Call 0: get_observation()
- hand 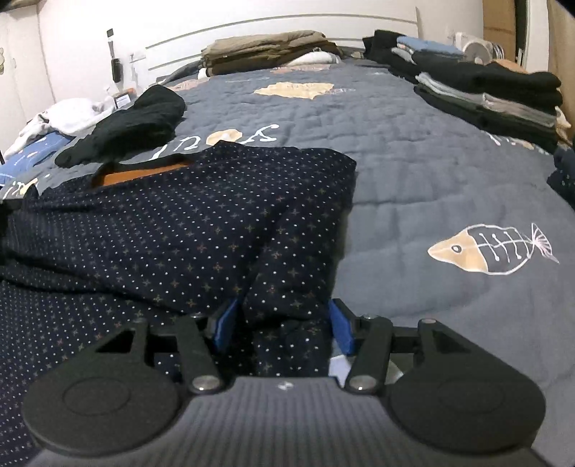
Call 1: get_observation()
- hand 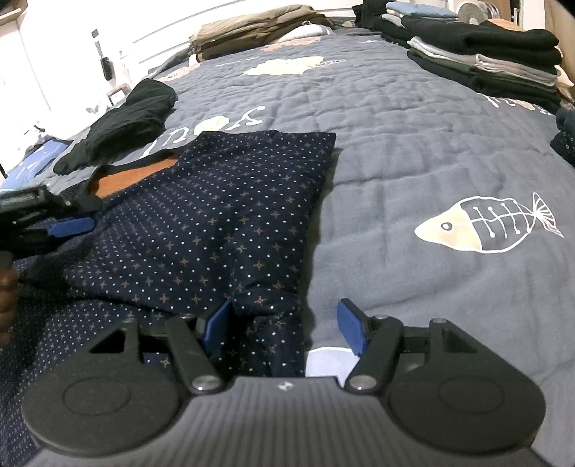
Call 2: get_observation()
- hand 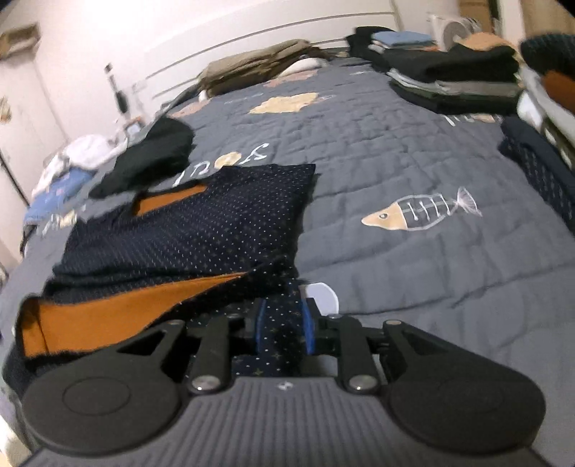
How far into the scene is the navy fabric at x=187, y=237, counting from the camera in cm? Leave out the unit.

29.5

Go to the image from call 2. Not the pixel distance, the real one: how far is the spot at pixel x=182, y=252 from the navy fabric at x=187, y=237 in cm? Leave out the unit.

2.1

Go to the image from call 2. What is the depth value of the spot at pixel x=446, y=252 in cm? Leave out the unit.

20.9

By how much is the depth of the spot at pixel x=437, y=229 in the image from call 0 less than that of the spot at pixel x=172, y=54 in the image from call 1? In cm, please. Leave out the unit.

104.3

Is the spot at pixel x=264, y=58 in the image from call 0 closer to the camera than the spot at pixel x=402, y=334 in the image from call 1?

no

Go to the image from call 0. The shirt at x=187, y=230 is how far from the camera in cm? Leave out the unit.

17.9

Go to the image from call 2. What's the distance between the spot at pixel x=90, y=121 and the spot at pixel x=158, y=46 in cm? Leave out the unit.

96.5

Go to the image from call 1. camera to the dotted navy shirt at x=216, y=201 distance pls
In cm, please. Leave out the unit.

18.8

